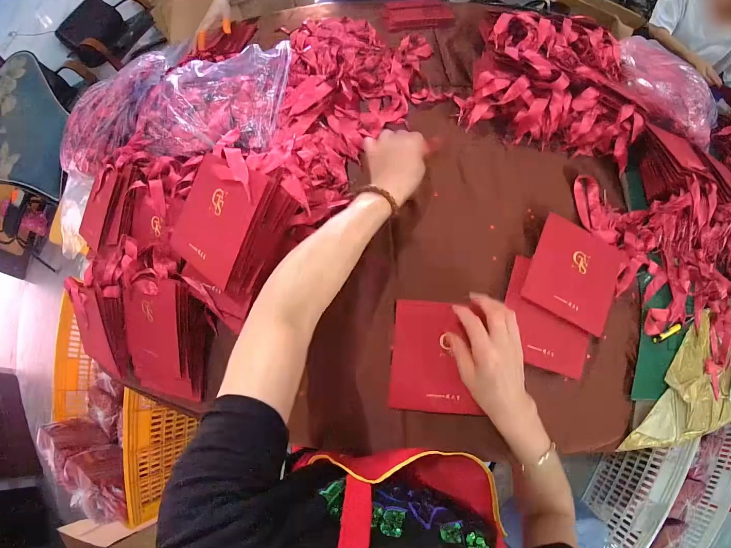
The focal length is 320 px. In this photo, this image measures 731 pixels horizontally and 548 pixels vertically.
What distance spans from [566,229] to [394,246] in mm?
252

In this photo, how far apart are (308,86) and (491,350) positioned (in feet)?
1.564

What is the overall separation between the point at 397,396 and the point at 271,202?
0.280 meters

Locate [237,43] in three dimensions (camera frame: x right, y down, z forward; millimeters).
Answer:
(-342, -590, 606)

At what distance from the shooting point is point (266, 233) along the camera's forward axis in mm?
356

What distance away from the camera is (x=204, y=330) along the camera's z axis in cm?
42.1

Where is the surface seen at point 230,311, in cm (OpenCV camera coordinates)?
(-17.3, 4.7, 37.6)

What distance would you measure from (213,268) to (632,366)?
60.1 cm

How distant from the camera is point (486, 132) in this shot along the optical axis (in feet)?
1.487

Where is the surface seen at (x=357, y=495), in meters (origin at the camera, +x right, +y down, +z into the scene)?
(-0.011, 0.191, 0.226)

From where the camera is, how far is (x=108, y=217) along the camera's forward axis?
0.400 m

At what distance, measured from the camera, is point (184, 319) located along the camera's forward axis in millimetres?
386

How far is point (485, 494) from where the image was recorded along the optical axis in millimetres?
264

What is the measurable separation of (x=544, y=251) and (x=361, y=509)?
382 mm

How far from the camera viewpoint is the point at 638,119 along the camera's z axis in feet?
1.064

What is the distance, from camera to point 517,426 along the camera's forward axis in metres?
0.272

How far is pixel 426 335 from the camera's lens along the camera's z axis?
0.384 meters

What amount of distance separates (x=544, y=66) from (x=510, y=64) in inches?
2.17
